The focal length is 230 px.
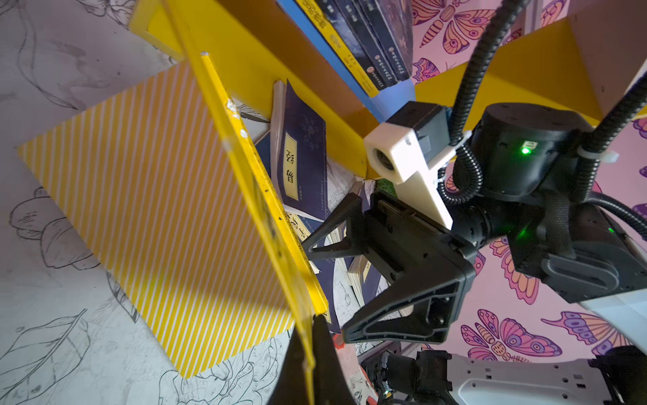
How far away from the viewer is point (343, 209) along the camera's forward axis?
221mm

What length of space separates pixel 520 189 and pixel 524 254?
0.07 m

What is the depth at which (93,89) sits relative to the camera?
0.633ft

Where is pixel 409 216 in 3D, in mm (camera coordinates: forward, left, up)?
(187, -80, -14)

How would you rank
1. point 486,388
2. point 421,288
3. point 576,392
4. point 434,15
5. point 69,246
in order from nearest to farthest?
1. point 421,288
2. point 69,246
3. point 576,392
4. point 486,388
5. point 434,15

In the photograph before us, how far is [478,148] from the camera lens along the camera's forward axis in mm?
187

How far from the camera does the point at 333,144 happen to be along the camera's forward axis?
467mm

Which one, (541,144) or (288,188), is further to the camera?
(288,188)

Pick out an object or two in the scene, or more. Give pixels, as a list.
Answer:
- yellow book (270, 217)
- mat (165, 223)

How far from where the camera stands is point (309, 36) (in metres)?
0.21

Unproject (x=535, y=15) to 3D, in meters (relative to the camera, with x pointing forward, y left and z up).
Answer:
(0.545, -0.536, 0.412)

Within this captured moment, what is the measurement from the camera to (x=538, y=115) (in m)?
0.17

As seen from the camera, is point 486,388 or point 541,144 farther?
point 486,388

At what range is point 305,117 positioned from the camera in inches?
14.90

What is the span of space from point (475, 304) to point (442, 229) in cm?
67.8

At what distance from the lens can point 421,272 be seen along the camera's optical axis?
5.86 inches

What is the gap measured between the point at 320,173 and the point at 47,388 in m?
0.34

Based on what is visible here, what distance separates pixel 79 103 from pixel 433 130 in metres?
0.27
